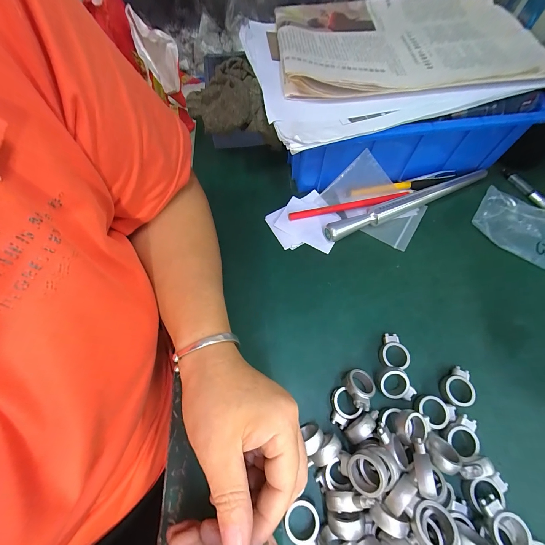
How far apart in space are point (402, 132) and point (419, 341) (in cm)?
21.5

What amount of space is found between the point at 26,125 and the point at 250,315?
213mm

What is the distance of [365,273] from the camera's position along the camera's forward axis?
29.0cm

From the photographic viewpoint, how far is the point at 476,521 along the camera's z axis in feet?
0.644

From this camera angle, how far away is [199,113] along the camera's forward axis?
12.27 inches

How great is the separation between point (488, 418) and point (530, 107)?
32.2 cm

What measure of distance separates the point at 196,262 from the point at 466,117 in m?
0.320

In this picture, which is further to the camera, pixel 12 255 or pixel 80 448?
pixel 80 448

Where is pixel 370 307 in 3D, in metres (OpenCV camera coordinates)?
(0.103, 0.037, 0.273)

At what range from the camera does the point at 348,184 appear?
0.318 metres

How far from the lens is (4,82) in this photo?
0.104 metres

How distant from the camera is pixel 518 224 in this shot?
0.302 metres

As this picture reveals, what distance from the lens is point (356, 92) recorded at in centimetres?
27.3

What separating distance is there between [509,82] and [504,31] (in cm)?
10.7

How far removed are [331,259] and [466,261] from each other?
15.6cm

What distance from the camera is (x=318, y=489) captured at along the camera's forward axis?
0.681 feet

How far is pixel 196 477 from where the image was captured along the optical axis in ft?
0.685

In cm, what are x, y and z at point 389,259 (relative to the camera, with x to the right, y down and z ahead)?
(13.6, -1.5, 29.8)

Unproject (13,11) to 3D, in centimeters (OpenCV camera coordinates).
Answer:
(-10.1, -10.2, 10.0)

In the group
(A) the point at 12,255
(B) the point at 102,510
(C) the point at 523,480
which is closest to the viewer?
(A) the point at 12,255

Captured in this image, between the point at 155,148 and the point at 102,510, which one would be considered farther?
the point at 102,510

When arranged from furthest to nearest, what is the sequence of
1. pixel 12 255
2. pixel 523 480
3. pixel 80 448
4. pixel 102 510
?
pixel 102 510
pixel 523 480
pixel 80 448
pixel 12 255

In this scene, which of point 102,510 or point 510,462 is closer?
point 510,462
